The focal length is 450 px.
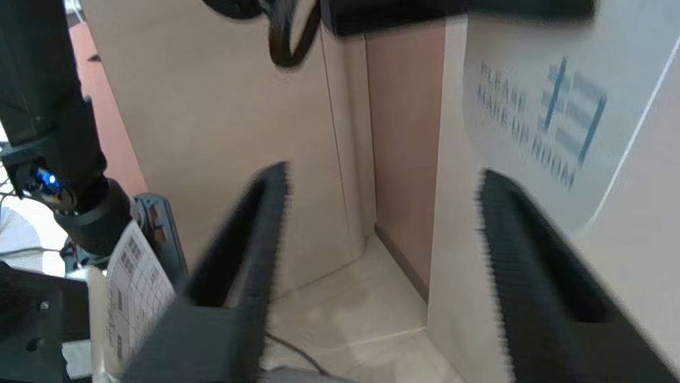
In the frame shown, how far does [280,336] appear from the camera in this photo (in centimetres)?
104.5

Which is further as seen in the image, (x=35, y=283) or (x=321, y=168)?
(x=321, y=168)

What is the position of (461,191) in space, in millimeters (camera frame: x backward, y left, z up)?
(-636, -174, 0)

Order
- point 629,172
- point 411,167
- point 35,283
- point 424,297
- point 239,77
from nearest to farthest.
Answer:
point 35,283
point 629,172
point 239,77
point 411,167
point 424,297

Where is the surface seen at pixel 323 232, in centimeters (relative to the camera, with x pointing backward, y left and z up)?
(-106.8, 3.9, -9.9)

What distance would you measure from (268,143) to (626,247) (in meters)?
0.622

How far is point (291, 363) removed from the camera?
3.238 ft

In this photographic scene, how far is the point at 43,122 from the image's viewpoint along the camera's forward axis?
1.386 ft

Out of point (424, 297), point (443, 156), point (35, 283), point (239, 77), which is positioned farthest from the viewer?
point (424, 297)

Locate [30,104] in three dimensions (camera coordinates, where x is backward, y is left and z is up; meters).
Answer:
(-0.408, 0.283, 0.079)

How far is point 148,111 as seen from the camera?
28.28 inches

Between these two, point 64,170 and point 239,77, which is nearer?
point 64,170

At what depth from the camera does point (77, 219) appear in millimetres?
504

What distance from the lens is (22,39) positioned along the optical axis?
1.213 ft

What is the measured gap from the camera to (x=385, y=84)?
0.845m

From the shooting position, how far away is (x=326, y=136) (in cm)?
91.0

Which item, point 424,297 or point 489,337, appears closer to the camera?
point 489,337

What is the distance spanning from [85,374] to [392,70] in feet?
2.215

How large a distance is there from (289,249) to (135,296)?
71.2 cm

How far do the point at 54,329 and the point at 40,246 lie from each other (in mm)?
1264

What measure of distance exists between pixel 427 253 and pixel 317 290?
30.0 cm

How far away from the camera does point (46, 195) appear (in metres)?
0.471

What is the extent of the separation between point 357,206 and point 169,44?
0.565 metres
